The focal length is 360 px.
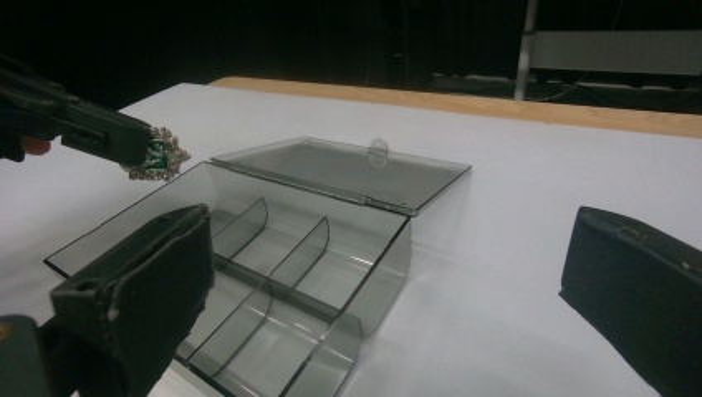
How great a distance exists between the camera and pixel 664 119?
1.213ft

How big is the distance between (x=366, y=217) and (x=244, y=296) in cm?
9.2

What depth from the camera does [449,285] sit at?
21.4 cm

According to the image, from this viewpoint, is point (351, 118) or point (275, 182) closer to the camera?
point (275, 182)

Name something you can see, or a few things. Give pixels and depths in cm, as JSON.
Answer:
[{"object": "brooch", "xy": [158, 157], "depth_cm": 20.8}]

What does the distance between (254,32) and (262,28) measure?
5.8cm

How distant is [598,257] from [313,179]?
0.796 feet

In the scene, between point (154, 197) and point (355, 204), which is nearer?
point (355, 204)

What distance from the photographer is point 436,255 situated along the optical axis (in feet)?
0.771

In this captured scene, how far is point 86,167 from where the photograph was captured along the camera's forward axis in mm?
413

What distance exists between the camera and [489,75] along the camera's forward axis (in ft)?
6.822

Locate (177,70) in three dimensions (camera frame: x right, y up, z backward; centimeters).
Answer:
(-49.7, 36.9, -103.1)

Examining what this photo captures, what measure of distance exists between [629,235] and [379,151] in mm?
290

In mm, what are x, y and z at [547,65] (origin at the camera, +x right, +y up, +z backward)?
(822, 556, -1494)

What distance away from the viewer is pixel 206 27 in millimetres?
1132

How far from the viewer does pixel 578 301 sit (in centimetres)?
8.1

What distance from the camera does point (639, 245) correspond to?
0.066 metres

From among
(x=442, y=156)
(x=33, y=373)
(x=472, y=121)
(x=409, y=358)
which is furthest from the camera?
(x=472, y=121)
